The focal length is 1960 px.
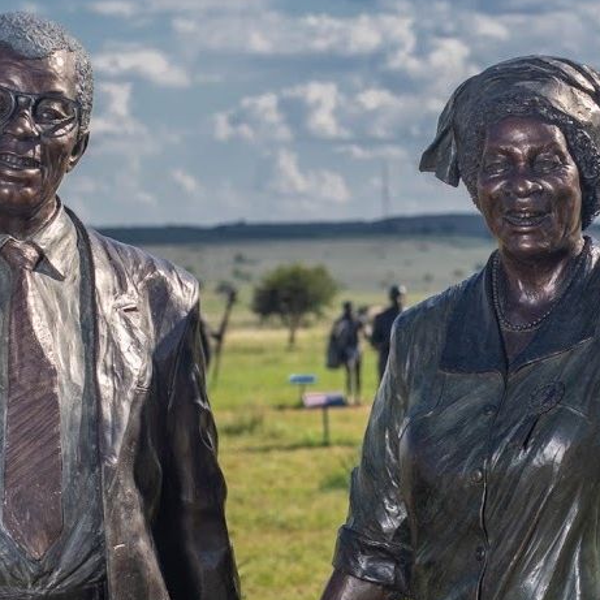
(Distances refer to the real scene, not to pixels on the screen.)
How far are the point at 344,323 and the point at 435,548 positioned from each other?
898 inches

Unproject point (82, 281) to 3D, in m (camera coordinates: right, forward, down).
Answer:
(-0.51, 4.58, -0.04)

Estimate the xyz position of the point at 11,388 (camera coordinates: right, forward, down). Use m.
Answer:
(-0.65, 4.39, 0.20)

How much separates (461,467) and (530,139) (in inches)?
27.2

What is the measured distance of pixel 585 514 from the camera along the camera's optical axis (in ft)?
13.1

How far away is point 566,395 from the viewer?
402 centimetres

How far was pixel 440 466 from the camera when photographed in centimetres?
409

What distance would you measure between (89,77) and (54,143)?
0.71 feet

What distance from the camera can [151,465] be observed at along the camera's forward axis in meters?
4.51

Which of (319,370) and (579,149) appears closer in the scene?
(579,149)

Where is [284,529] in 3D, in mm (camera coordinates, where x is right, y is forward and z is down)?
(-116, 14544, 1696)

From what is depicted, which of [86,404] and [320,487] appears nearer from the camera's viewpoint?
[86,404]

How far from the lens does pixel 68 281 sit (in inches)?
179

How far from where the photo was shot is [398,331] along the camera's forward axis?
14.2 feet

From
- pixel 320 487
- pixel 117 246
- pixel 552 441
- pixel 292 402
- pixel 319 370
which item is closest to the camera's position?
pixel 552 441

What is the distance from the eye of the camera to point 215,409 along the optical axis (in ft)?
82.9

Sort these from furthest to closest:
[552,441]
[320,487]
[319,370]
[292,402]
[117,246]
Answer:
[319,370], [292,402], [320,487], [117,246], [552,441]

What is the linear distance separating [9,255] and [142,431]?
508 millimetres

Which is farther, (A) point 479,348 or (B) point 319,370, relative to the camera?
(B) point 319,370

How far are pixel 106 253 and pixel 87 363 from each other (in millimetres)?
315

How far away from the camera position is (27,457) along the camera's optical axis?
4.32 meters

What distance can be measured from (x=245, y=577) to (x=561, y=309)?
28.2 feet

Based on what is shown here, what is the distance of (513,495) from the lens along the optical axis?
4.01m
